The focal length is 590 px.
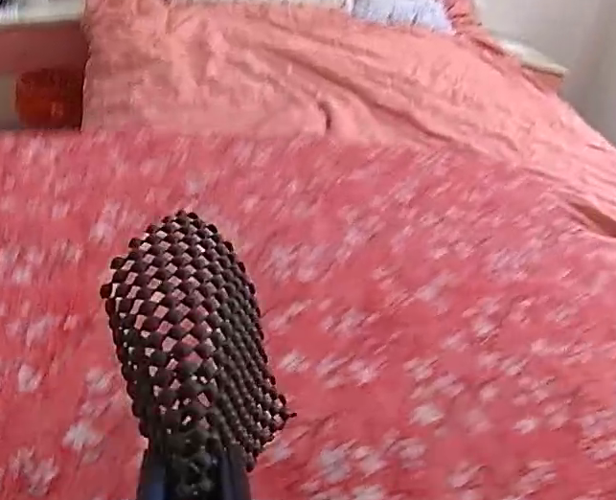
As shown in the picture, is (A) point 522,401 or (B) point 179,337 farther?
(A) point 522,401

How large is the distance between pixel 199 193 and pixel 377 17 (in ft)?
5.99

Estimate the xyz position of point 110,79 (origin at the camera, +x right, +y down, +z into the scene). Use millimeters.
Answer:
(-425, -394, 1235)

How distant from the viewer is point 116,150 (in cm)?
39.3

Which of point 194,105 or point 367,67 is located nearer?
point 194,105

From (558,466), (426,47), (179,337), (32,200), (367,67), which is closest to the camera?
(179,337)

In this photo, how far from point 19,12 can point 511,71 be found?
5.263ft

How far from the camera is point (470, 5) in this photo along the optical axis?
2242mm

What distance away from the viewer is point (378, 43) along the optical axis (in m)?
1.75

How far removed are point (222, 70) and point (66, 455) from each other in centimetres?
120.8

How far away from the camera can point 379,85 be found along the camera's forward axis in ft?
4.74

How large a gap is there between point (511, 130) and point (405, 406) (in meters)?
1.28

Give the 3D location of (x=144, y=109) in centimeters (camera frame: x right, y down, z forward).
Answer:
(-30.4, -27.5, 108.3)

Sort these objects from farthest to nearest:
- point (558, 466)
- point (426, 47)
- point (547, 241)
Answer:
point (426, 47)
point (547, 241)
point (558, 466)

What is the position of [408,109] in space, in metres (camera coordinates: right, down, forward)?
(0.237, -0.323, 1.324)

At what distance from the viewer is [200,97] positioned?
114.8 cm

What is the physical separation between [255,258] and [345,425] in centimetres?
11.4

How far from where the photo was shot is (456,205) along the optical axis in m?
0.42

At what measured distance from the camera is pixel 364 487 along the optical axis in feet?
0.70

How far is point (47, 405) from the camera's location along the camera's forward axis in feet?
0.69

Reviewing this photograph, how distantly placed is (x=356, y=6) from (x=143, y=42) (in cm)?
91.1

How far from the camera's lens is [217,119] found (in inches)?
41.98

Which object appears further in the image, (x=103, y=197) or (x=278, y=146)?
(x=278, y=146)
